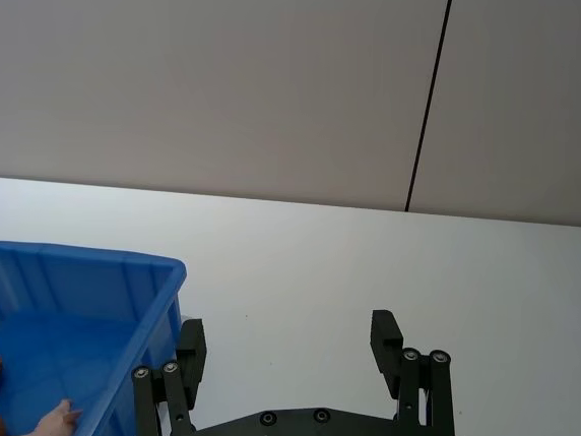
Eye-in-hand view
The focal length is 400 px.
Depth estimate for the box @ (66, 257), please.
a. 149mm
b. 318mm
b. 318mm
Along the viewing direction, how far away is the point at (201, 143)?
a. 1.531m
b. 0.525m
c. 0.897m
b. 0.525m
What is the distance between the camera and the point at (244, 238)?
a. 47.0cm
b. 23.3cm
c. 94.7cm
a. 47.0cm
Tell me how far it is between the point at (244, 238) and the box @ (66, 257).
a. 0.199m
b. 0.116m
a. 0.199m
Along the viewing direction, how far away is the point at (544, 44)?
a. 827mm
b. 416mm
b. 416mm
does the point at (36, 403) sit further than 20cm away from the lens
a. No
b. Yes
b. Yes
